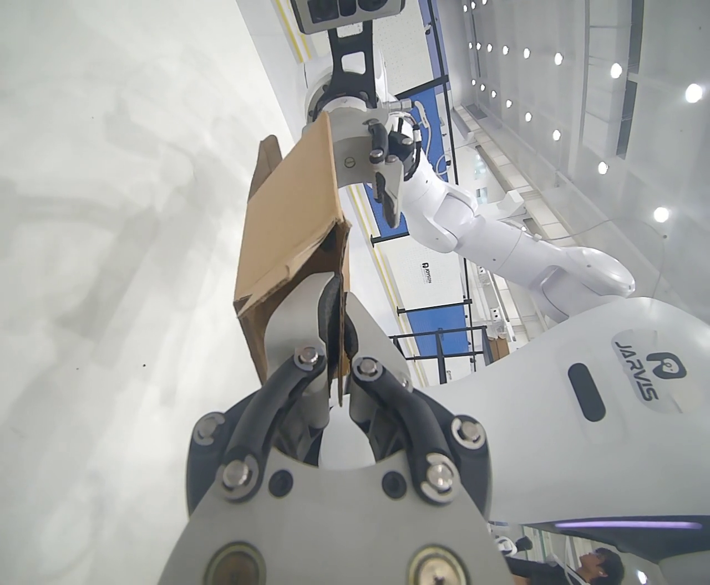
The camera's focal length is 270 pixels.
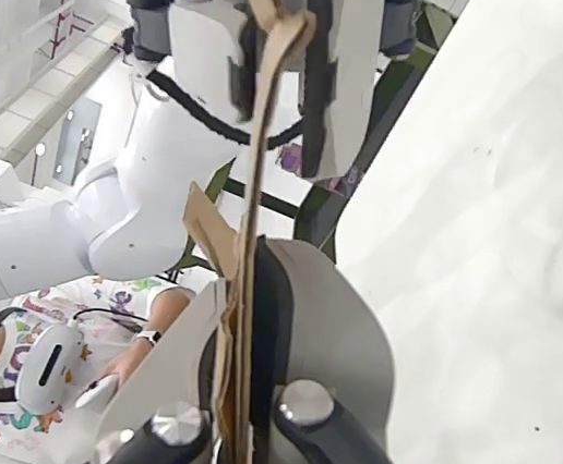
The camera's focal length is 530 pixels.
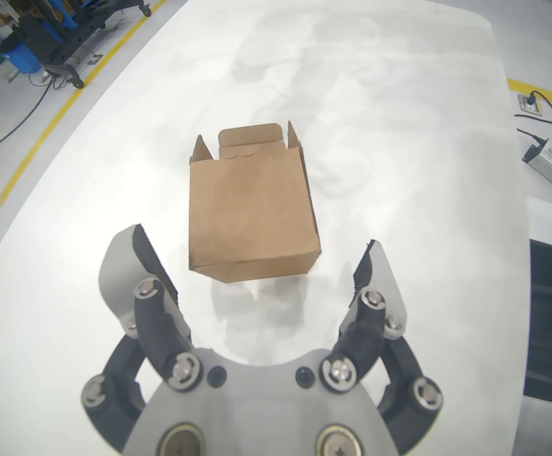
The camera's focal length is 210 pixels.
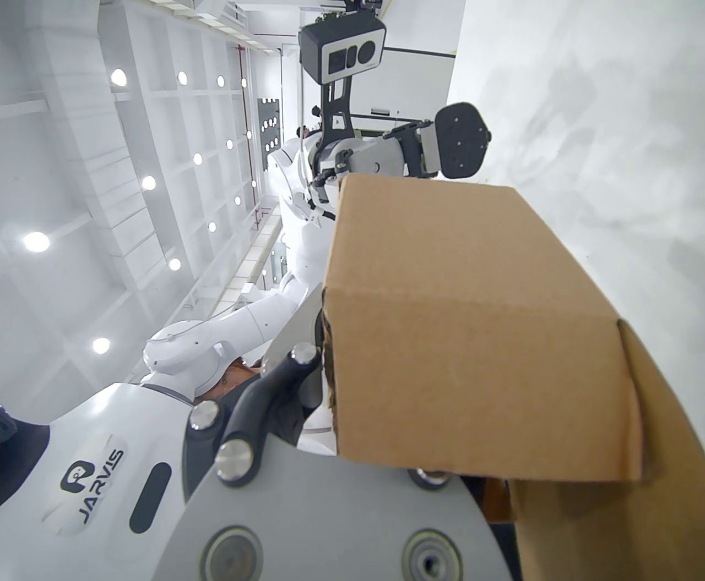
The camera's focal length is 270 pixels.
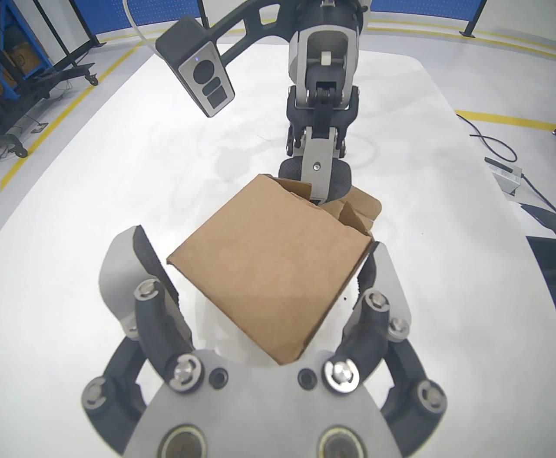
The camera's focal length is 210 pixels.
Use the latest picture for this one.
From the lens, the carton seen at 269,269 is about 10.6 cm away.
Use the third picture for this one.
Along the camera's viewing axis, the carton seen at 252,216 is 13.2 cm out.
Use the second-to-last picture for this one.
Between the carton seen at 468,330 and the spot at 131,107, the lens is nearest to the carton seen at 468,330.
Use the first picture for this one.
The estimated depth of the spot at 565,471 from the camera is 26.6 cm.
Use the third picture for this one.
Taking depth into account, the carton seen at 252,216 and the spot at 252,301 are 9.5 cm apart.
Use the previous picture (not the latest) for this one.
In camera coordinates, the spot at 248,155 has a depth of 647.4 cm.
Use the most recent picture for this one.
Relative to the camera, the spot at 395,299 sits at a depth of 8.6 cm.
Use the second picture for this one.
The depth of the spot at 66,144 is 602.9 cm.
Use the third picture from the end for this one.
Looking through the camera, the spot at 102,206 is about 24.6 cm away.
